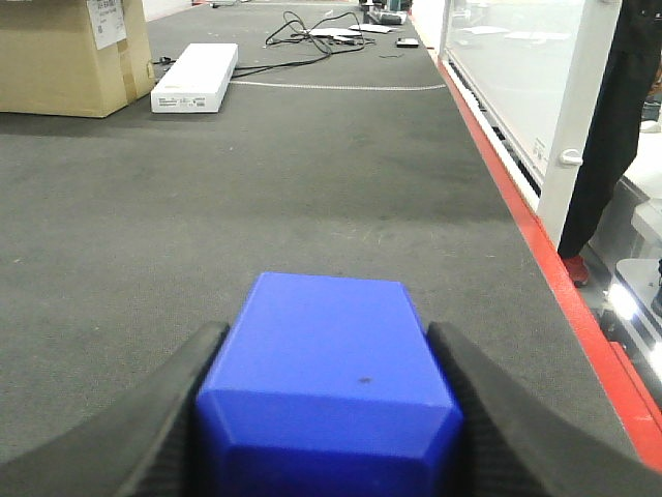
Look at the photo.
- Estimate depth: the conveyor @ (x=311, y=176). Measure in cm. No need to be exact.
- 83 cm
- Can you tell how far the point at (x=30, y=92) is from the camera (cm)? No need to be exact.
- 106 cm
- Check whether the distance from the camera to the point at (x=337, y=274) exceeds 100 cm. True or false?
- false
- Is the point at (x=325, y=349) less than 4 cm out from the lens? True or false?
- false
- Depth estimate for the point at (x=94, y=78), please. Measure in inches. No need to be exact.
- 41 in
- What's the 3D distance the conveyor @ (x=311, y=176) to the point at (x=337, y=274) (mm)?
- 285 mm
